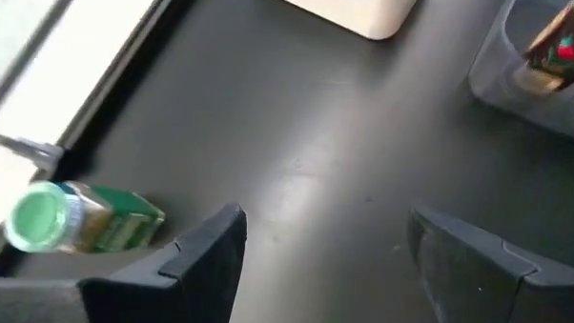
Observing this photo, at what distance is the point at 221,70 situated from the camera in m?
0.336

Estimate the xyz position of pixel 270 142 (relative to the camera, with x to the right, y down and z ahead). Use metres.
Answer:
(-0.016, -0.019, 0.307)

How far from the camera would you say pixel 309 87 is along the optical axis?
0.315 m

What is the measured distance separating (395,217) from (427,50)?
172 mm

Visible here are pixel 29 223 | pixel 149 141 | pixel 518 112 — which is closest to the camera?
pixel 29 223

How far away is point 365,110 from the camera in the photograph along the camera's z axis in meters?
0.300

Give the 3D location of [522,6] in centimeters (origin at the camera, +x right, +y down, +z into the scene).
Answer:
(23.6, -15.6, 30.0)

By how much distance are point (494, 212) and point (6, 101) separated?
537mm

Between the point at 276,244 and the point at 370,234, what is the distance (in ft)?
0.277

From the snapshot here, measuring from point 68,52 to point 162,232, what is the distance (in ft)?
0.833

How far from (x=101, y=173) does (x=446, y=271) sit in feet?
1.133

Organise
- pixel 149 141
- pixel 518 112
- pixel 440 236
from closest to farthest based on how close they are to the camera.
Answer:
pixel 440 236 < pixel 518 112 < pixel 149 141

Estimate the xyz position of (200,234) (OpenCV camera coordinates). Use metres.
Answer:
(-0.022, 0.018, 0.078)

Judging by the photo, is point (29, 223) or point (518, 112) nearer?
point (29, 223)

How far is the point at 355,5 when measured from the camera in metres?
0.271

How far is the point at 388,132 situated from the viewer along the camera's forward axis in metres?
0.291

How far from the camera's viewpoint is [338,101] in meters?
0.307

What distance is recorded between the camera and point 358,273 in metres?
0.265

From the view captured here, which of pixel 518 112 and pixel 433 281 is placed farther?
pixel 518 112

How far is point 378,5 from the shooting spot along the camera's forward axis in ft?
0.842

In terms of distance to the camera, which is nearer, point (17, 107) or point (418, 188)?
point (418, 188)

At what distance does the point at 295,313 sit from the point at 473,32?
321 mm

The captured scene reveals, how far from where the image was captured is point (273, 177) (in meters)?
0.298
